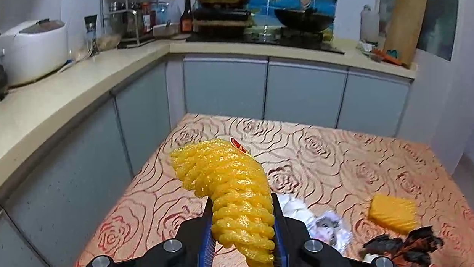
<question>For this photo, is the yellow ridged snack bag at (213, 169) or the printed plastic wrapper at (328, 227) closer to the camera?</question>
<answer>the yellow ridged snack bag</answer>
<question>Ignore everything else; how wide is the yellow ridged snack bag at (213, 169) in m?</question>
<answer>0.027 m</answer>
